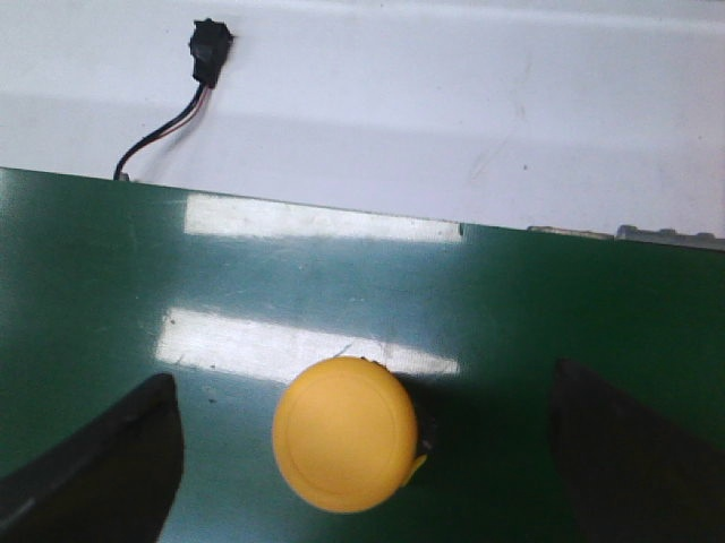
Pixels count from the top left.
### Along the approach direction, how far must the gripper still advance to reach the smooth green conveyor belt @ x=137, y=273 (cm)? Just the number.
12.8

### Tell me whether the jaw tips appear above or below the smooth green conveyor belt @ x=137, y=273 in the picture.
below

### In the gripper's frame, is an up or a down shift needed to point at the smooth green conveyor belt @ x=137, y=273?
down

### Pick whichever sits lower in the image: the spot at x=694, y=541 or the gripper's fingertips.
the spot at x=694, y=541

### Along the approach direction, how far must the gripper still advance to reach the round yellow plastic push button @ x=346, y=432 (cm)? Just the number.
1.6

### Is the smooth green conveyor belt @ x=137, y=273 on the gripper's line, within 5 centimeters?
nope

